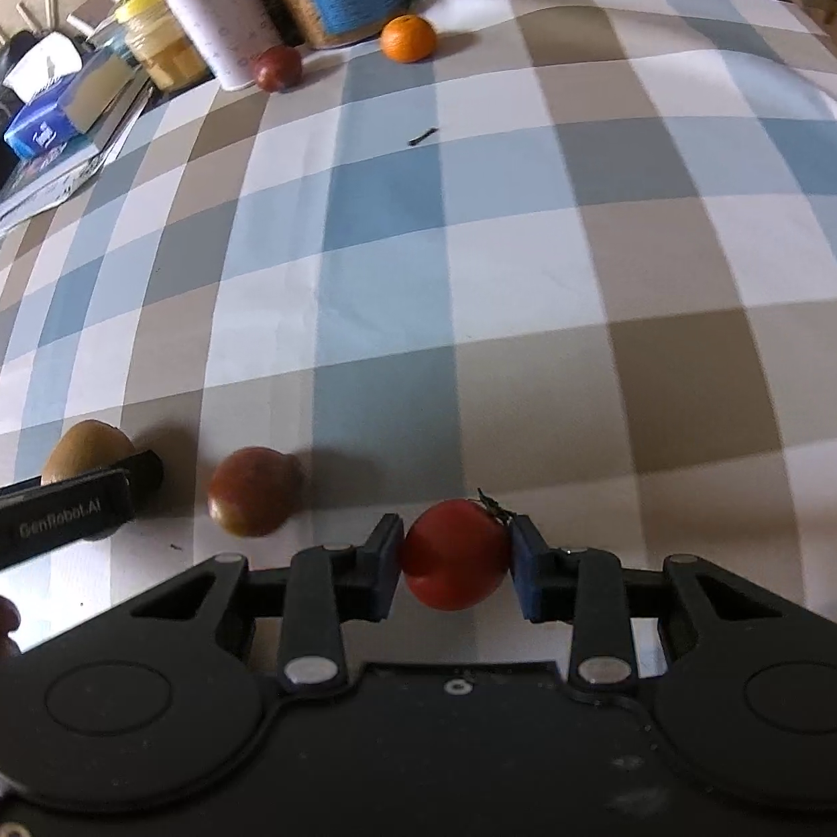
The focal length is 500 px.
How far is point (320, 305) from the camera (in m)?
0.23
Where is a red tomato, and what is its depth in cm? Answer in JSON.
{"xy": [455, 554], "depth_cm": 12.5}
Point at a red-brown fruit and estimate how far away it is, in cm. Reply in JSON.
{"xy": [251, 491], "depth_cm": 17.4}
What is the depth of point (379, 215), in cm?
24.4
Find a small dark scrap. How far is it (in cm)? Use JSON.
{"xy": [422, 137], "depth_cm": 26.0}
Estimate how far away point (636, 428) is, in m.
0.19
